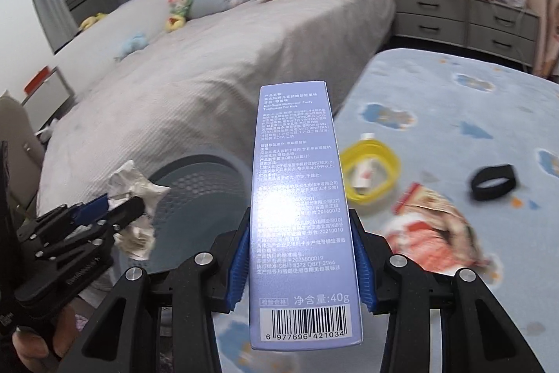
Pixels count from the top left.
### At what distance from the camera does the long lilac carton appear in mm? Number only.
75

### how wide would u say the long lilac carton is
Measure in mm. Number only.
41

